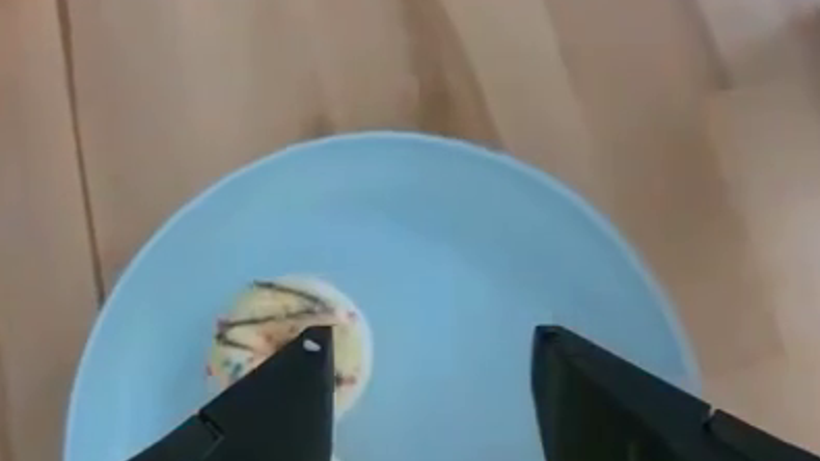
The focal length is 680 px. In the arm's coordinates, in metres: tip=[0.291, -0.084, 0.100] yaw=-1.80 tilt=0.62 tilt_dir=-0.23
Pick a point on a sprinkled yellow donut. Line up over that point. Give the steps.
Sprinkled yellow donut: pixel (266, 327)
Going straight down, the gripper lands at: (415, 396)
Gap right in the image ≈ -0.045 m
Gap up in the image ≈ 0.019 m
Image right, in the arm's axes = (cos(yaw), sin(yaw)) = (cos(-1.80), sin(-1.80)) = (-0.227, -0.974)
Image up, in the arm's axes = (-sin(yaw), cos(yaw)) = (0.974, -0.227)
Move = gap right · image right + gap up · image up = -0.045 · (-0.227, -0.974) + 0.019 · (0.974, -0.227) = (0.029, 0.040) m
Goal = tip + move = (0.291, -0.084) + (0.029, 0.040) = (0.320, -0.044) m
Length of the move = √(0.029² + 0.040²) = 0.049 m
Lined up before the move (within 0.02 m)? 0.049 ≥ 0.02, so no
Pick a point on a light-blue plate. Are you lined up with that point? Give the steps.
Light-blue plate: pixel (407, 208)
Going straight down, the gripper lands at: (415, 396)
Gap right in the image ≈ -0.003 m
Gap up in the image ≈ 0.061 m
Image right, in the arm's axes = (cos(yaw), sin(yaw)) = (cos(-1.80), sin(-1.80)) = (-0.227, -0.974)
Image up, in the arm's axes = (-sin(yaw), cos(yaw)) = (0.974, -0.227)
Move = gap right · image right + gap up · image up = -0.003 · (-0.227, -0.974) + 0.061 · (0.974, -0.227) = (0.060, -0.011) m
Goal = tip + move = (0.291, -0.084) + (0.060, -0.011) = (0.351, -0.095) m
Length of the move = √(0.060² + (-0.011)²) = 0.061 m
Lined up (within 0.02 m)? 0.061 ≥ 0.02, so no
